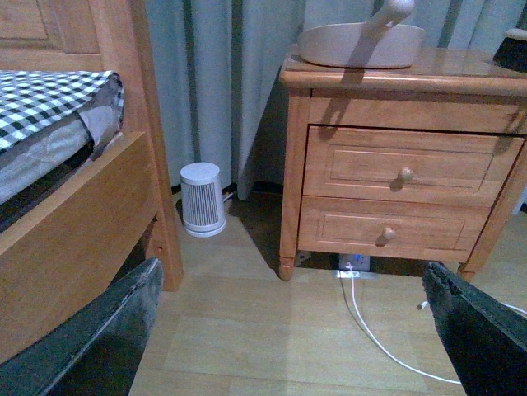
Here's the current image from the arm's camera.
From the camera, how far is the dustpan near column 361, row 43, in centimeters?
53.4 centimeters
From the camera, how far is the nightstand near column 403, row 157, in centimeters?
62.1 centimeters
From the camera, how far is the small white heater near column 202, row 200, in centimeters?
89.3 centimeters
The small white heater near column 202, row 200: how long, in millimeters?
214 millimeters
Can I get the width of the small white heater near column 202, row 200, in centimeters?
11.1 centimeters
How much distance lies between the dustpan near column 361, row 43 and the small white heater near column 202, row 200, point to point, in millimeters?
549 millimeters
